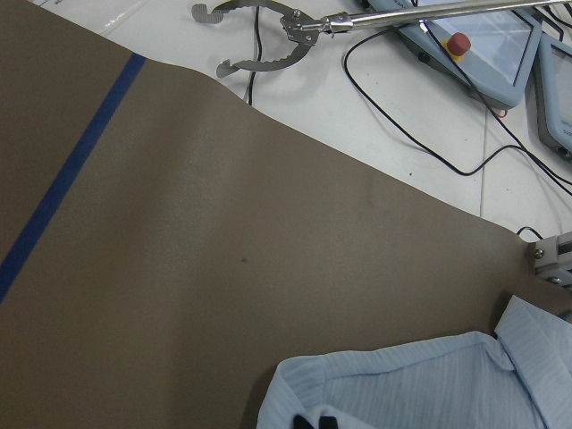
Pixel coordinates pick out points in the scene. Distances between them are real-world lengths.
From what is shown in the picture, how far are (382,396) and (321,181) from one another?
0.517 feet

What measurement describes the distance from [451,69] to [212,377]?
50.6 centimetres

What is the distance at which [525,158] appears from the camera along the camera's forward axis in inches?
23.41

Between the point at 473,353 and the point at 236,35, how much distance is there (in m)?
0.405

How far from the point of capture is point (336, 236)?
0.309 metres

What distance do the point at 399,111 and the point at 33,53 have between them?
408 millimetres

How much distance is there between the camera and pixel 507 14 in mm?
648

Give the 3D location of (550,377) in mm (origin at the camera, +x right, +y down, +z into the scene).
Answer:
(212, 129, 331)

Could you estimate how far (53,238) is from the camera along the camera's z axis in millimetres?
237

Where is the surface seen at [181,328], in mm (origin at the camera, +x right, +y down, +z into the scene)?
(-62, 66, 246)

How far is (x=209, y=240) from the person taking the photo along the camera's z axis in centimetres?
27.2

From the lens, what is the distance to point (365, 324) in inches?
11.49

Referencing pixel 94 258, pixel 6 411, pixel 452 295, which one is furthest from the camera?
pixel 452 295

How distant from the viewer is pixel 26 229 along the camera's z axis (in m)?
0.234

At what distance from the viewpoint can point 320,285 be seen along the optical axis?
29.0 centimetres

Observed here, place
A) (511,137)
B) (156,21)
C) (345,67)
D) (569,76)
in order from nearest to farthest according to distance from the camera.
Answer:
(156,21)
(345,67)
(511,137)
(569,76)

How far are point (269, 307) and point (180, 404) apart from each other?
0.077 meters

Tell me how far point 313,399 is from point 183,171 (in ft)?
0.558

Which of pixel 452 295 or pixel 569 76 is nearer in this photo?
pixel 452 295

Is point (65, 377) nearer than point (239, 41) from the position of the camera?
Yes

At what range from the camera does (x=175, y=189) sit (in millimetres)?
275

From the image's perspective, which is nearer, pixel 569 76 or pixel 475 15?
pixel 475 15

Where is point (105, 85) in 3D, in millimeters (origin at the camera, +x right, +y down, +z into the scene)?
(-123, -90, 283)
